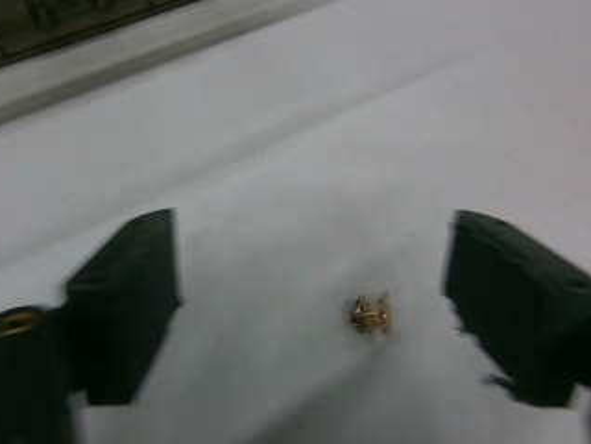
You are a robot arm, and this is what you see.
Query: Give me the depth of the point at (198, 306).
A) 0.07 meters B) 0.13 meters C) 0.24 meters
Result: B) 0.13 meters
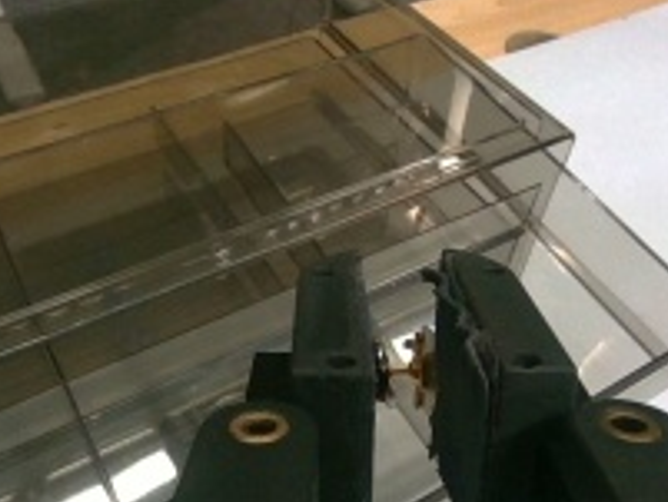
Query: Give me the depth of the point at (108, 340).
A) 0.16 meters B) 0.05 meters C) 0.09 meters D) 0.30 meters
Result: A) 0.16 meters
